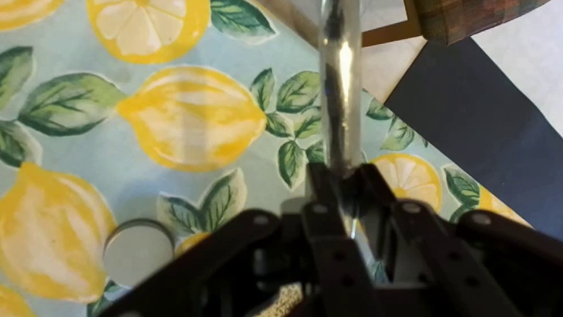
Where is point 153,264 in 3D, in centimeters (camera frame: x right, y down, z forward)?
(-8.1, 6.7, 26.4)

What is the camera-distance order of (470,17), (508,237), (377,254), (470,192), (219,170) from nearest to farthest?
(508,237) < (377,254) < (219,170) < (470,192) < (470,17)

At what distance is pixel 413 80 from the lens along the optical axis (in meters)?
1.223

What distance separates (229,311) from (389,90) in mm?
1166

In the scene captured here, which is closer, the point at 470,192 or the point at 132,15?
the point at 132,15

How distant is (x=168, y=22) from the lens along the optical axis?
0.833ft

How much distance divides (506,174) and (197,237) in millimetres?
1365

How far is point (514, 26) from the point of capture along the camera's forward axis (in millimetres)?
1309

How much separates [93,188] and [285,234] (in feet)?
0.576

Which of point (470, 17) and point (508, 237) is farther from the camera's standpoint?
point (470, 17)

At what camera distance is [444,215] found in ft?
1.138

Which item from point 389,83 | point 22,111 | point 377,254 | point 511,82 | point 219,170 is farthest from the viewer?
point 511,82

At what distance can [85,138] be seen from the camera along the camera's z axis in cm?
24.9

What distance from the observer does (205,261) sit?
102 mm

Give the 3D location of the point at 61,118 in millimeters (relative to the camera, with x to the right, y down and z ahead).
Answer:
(-131, -24, 242)

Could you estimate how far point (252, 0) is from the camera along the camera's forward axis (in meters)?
0.272

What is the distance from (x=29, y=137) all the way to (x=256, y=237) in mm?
192

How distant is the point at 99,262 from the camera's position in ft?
0.861

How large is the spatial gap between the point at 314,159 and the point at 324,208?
174 millimetres

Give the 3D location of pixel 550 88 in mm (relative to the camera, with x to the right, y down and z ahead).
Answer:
(889, -231, 1399)

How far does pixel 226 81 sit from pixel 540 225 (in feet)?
5.108

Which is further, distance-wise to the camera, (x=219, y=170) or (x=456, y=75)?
(x=456, y=75)

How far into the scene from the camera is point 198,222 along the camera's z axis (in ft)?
0.918
